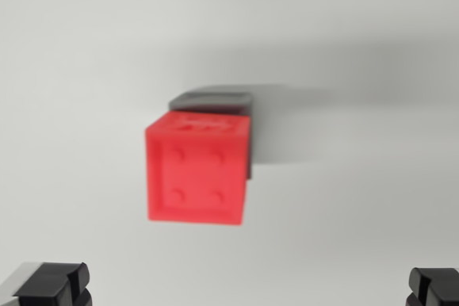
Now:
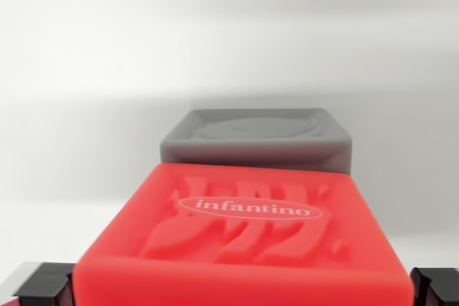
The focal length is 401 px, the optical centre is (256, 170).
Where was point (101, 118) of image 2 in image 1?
[137, 96]
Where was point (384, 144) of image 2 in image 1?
[284, 111]
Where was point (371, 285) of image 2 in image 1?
[235, 136]
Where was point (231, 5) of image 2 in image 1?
[204, 40]
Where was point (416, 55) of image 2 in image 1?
[296, 65]
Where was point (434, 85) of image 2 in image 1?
[307, 80]
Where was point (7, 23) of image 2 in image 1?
[91, 47]
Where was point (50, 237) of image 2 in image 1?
[107, 162]
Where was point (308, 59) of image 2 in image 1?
[243, 67]
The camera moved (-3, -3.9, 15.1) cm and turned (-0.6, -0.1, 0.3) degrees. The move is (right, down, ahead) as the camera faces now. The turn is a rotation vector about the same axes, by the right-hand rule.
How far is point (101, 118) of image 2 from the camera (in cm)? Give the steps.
Match in image 1: (137, 96)
Lens distortion: small
With the camera's turn undone = (137, 96) rotated by (0.6, 0.1, -0.3) degrees = (137, 92)
Disparity in x = 137 - 101 = 36 px
Pixels from centre = 137 - 256 = -119 px
Depth = (focal length × move right - pixels from centre × move ahead) / disparity = (401 × (-3) - (-119) × 15.1) / 36 = (-1203 - (-1796.9)) / 36 = 593.9 / 36 = 16.5 cm
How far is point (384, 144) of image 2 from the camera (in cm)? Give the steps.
Match in image 1: (284, 111)
Lens distortion: small
With the camera's turn undone = (284, 111) rotated by (0.6, 0.1, -0.3) degrees = (284, 107)
Disparity in x = 284 - 384 = -100 px
Pixels from centre = 284 - 256 = 28 px
Depth = (focal length × move right - pixels from centre × move ahead) / disparity = (401 × (-3) - 28 × 15.1) / (-100) = (-1203 - 422.8) / (-100) = -1625.8 / (-100) = 16.3 cm
